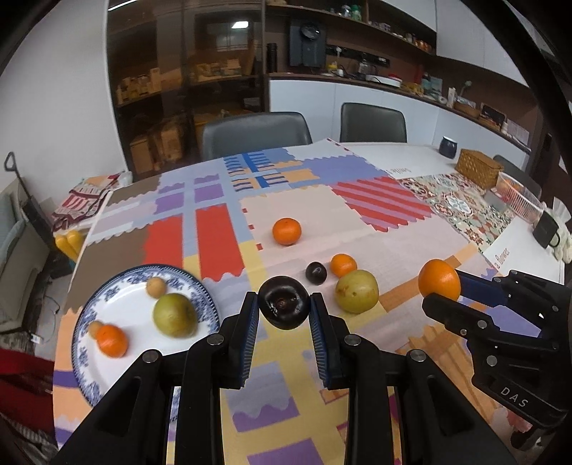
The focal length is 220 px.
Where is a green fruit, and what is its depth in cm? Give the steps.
Position in the image: (356, 293)
Edges: (335, 301), (377, 283)
Apparent size = sqrt((377 - 335)^2 + (301 - 283)^2) = 46 px
True size ≈ 4.8 cm
Depth = focal length * true size / apparent size = 220 * 4.8 / 46 = 23.0 cm
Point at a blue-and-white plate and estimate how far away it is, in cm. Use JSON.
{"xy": [122, 302], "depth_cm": 22.8}
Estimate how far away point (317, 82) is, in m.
0.944
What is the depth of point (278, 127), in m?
0.652
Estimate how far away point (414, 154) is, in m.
0.687
